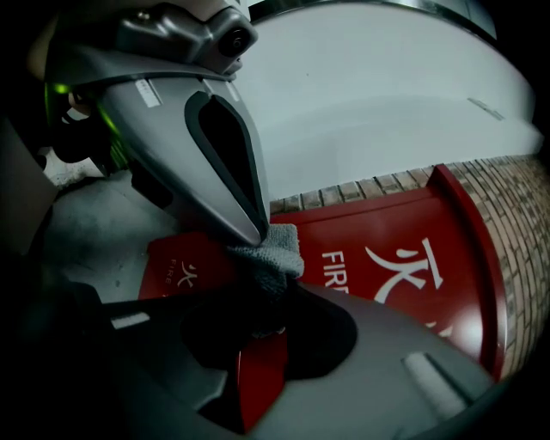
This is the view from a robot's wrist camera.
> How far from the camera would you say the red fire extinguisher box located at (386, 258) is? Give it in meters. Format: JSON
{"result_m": 0.081}
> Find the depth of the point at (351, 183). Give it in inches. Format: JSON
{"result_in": 14.0}
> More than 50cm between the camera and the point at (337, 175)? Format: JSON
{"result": false}
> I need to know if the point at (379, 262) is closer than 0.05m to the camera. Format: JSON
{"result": false}
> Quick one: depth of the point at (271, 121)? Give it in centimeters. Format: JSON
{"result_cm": 31.3}
